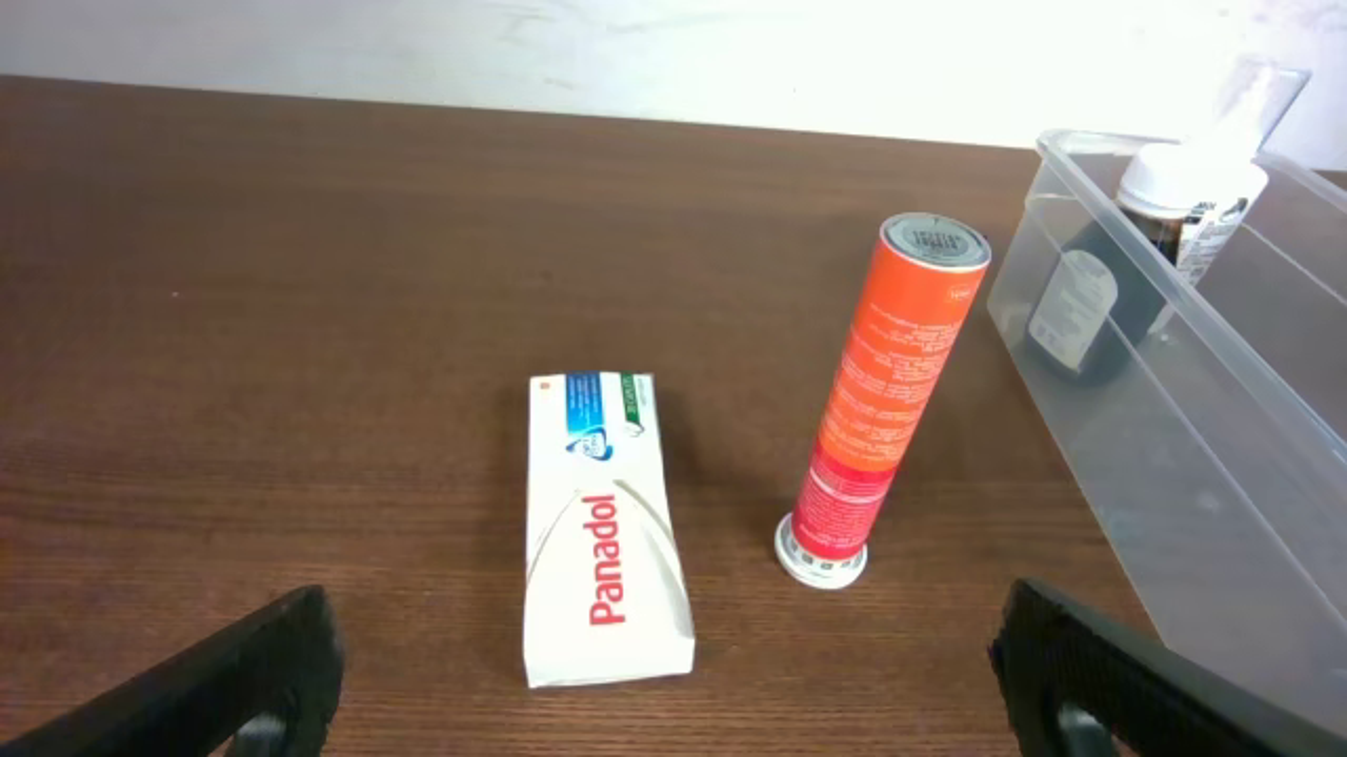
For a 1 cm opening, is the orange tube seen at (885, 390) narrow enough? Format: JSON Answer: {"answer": false}
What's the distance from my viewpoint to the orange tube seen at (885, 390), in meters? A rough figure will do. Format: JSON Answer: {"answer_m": 0.19}
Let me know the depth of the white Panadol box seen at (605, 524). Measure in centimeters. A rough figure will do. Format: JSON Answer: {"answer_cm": 23}
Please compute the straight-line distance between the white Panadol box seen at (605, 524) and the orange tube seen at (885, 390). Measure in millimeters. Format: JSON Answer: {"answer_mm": 101}
